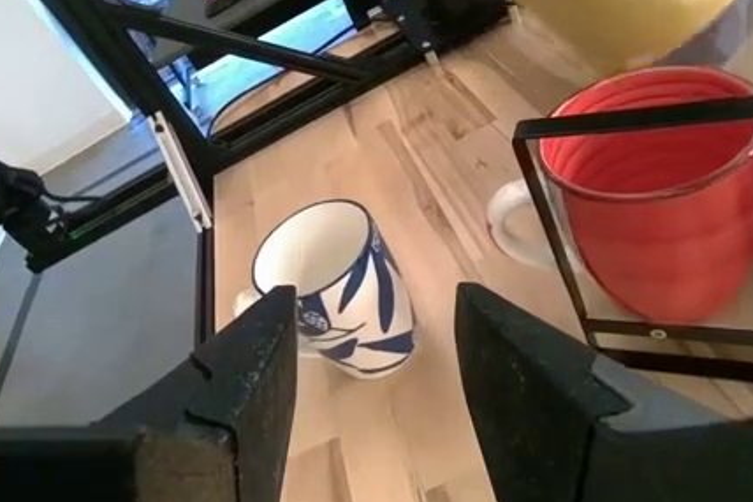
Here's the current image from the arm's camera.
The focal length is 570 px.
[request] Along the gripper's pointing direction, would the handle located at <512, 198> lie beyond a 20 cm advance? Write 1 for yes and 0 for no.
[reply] 0
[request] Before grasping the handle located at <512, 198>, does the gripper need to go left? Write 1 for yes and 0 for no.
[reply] 0
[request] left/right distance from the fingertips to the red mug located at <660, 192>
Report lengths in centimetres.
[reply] right by 11.6 cm
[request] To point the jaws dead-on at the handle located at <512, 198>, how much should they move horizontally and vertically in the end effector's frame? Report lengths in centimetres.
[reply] right by 7.7 cm, down by 3.3 cm
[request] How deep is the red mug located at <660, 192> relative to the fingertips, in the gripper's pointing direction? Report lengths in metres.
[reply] 0.108 m
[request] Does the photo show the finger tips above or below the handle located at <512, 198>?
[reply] below
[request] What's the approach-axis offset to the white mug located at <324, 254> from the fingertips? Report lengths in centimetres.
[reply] 25.4 cm
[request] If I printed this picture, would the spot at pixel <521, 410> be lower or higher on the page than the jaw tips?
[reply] lower
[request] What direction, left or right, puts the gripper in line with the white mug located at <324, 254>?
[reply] left
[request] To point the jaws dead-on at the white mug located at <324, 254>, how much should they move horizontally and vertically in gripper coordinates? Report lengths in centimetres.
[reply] left by 1.2 cm, down by 10.8 cm
